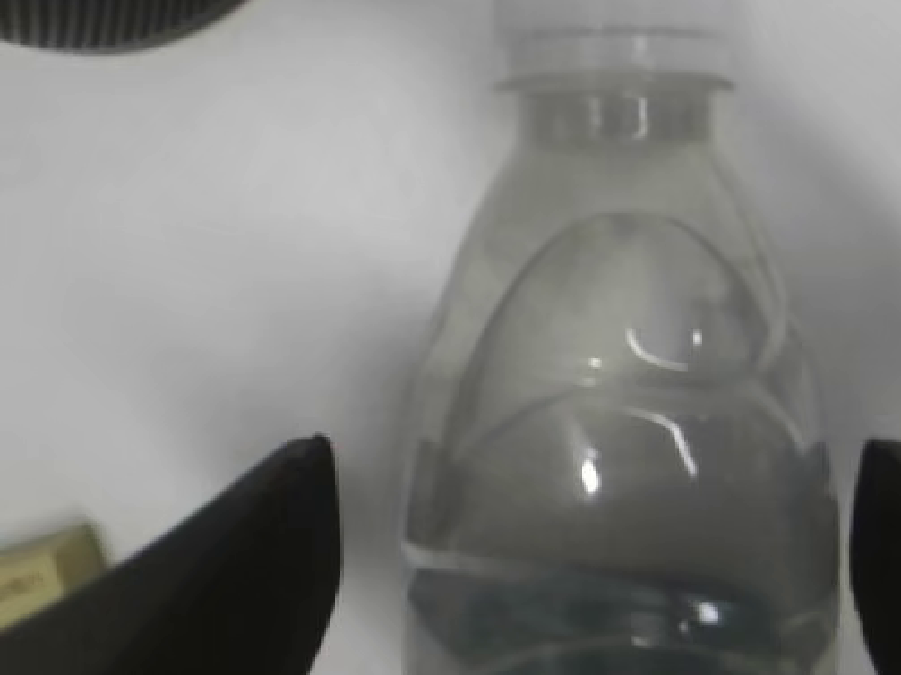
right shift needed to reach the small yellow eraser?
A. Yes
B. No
B. No
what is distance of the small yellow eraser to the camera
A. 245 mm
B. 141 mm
B. 141 mm
